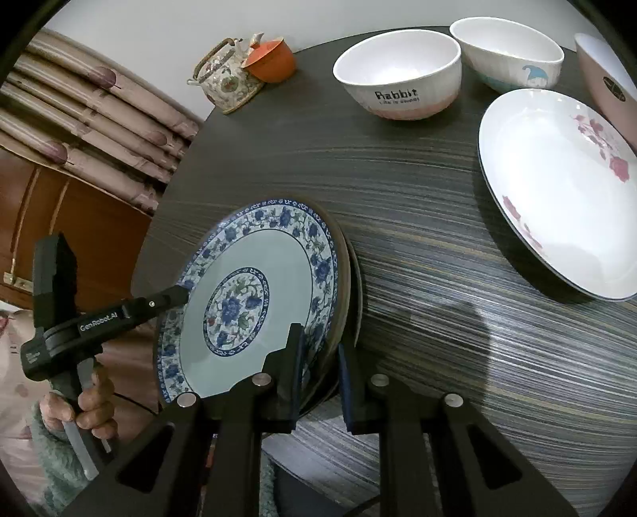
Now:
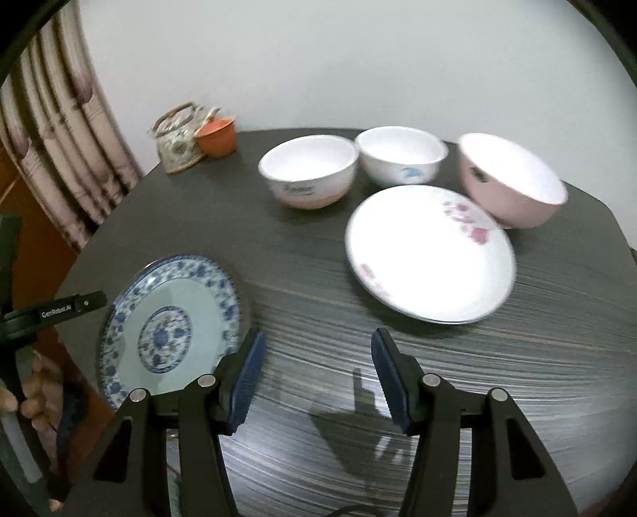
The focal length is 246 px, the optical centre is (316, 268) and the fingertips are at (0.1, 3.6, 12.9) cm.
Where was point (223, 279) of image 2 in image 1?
[313, 224]
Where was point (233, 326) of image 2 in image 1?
[328, 290]
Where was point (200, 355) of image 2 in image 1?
[276, 333]
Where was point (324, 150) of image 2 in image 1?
[413, 46]
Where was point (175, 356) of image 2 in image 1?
[245, 334]
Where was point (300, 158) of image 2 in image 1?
[384, 59]
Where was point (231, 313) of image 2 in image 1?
[326, 270]
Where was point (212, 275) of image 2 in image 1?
[300, 220]
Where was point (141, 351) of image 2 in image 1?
[206, 326]
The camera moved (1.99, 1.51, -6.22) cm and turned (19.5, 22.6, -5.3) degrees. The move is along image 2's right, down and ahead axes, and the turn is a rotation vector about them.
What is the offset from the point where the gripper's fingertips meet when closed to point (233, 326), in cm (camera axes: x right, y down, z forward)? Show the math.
Same point in image 1: (328, 290)
Lens distortion: small
Corrected for the turn = (328, 290) rotated by (-19.5, -22.6, 5.3) degrees = (216, 383)
Disparity in y = 383 - 326 = 57 px
Pixels from centre = 383 - 268 = 115 px
Depth = (focal length · move down - pixels from centre · move ahead) / disparity = (246 · 1.51 - 115 · (-6.22)) / 57 = (371.46 - (-715.3)) / 57 = 1086.76 / 57 = 19.1 cm
Right of the camera ≈ -6.9 cm
Down from the camera ≈ 4.8 cm
Offset = (right, down, depth) - fingertips = (-6.9, 4.8, 19.1) - (0.1, 3.6, 12.9) = (-7.0, 1.2, 6.2) cm
Is that point where the fingertips would close? no
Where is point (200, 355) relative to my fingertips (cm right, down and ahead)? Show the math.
Same point in image 1: (276, 333)
Lens distortion: too large to triangulate
Estimated depth ≈ 19.0 cm
Right of the camera ≈ -10.3 cm
Down from the camera ≈ 7.7 cm
Offset = (right, down, depth) - fingertips = (-10.3, 7.7, 19.0) - (0.1, 3.6, 12.9) = (-10.4, 4.1, 6.1) cm
Is that point where the fingertips would close? no
